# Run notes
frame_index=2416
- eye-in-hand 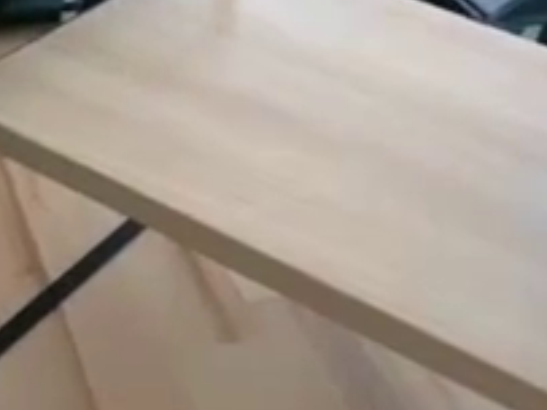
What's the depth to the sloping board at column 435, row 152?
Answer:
Around 12.5 inches.
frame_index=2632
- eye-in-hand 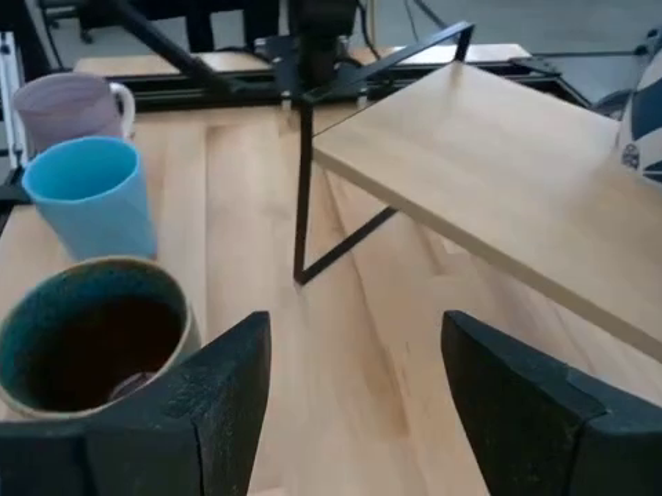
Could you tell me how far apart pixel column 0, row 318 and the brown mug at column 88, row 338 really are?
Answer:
Around 5.5 inches.
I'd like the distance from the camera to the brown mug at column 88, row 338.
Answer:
Around 11.1 inches.
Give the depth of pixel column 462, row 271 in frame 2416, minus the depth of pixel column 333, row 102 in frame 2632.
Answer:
-14.3 inches.
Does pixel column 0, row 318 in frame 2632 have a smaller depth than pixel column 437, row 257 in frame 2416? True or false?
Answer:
False.
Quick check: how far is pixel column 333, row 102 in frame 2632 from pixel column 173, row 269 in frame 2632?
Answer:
Around 13.8 inches.
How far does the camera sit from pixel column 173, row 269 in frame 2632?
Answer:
Around 16.0 inches.
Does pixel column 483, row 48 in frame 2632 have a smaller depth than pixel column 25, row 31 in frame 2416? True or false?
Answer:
False.
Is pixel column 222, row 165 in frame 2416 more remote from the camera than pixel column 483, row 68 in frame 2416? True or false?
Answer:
False.
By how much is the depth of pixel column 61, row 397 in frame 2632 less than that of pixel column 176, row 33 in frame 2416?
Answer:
3.4 inches.
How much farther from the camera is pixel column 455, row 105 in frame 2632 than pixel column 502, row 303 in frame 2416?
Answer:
3.5 inches.
